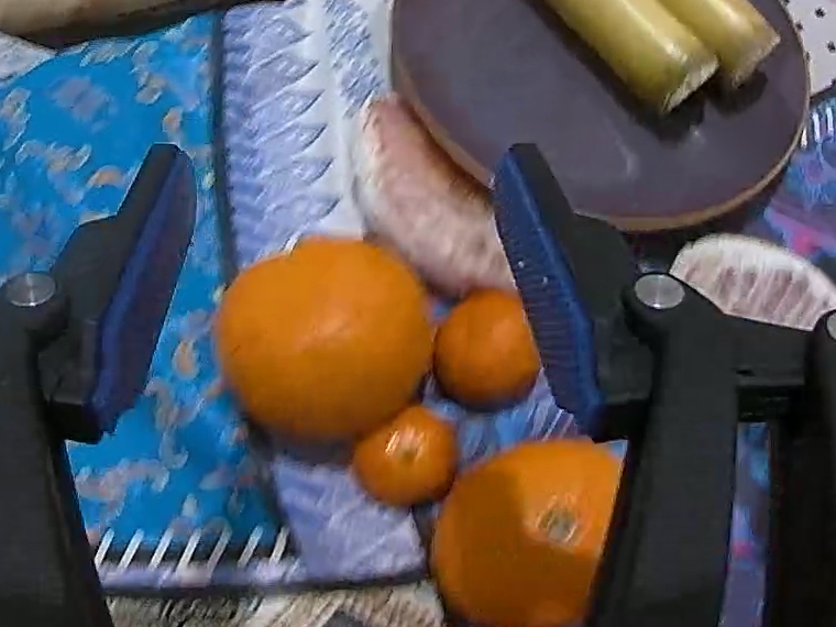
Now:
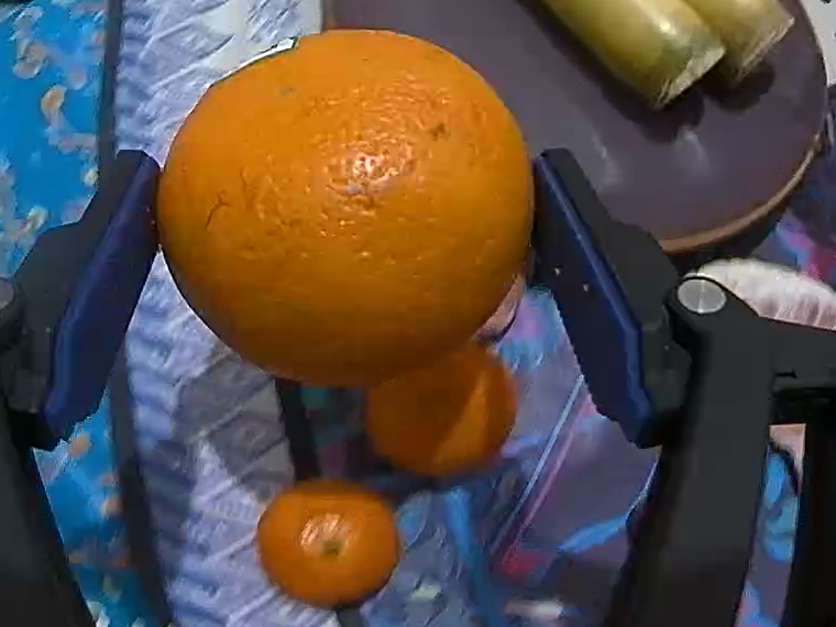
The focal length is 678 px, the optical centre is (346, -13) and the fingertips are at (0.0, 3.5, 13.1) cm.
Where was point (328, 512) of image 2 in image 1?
[407, 426]
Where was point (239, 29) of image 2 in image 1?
[323, 56]
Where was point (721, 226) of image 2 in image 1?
[709, 208]
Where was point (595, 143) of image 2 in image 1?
[617, 143]
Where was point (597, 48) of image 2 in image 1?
[615, 67]
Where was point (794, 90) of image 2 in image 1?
[782, 96]
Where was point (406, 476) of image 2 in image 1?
[464, 405]
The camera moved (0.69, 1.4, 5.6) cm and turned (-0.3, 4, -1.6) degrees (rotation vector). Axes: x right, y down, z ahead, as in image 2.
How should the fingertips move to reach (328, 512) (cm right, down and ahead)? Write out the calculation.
Same point in image 1: (407, 426)
Lens distortion: too large to triangulate
Depth by eye ≈ 11.8 cm
Right of the camera ≈ -0.4 cm
Down from the camera ≈ 11.8 cm
Offset = (right, down, depth) - fingertips = (-0.4, 11.8, 11.8) - (0.0, 3.5, 13.1) = (-0.4, 8.3, -1.3) cm
Would closing now pinch that exact spot? no
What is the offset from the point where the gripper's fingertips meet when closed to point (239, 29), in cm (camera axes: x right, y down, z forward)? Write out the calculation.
Same point in image 1: (323, 56)
Lens distortion: small
With the camera's turn undone = (323, 56) rotated by (0.3, -4, 1.6) degrees = (274, 51)
Disparity in x = 274 - 239 = 35 px
Pixels from centre = 274 - 346 = -72 px
Depth = (focal length * move right - pixels from centre * move ahead) / disparity = (678 * 0.69 - (-72) * 5.6) / 35 = (467.82 - (-403.2)) / 35 = 871.02 / 35 = 24.9 cm
Right of the camera = (x - centre x) * depth / focal length = (239 - 346) * 24.9 / 678 = -3.9 cm
Down from the camera = (y - centre y) * depth / focal length = (29 - (-13)) * 24.9 / 678 = 1.5 cm
Offset = (right, down, depth) - fingertips = (-3.9, 1.5, 24.9) - (0.0, 3.5, 13.1) = (-3.9, -2.0, 11.8) cm
Would closing now pinch that exact spot? no
